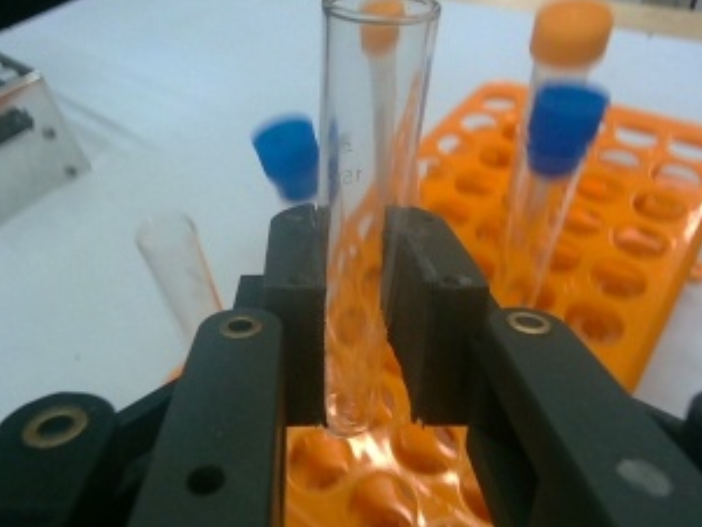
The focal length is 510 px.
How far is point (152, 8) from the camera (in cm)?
56.8
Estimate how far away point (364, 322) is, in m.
0.09
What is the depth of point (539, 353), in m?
0.07
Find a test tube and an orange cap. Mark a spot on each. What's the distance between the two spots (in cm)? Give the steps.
Test tube: pixel (570, 106), depth: about 11.5 cm
Orange cap: pixel (572, 24), depth: about 14.2 cm
Gap in the image plane: about 3.4 cm
Depth gap = 14.2 - 11.5 = 2.7 cm
Straight-line distance = sqrt(gap in the image plane^2 + depth gap^2) = sqrt(3.4^2 + 2.7^2) = 4.3 cm
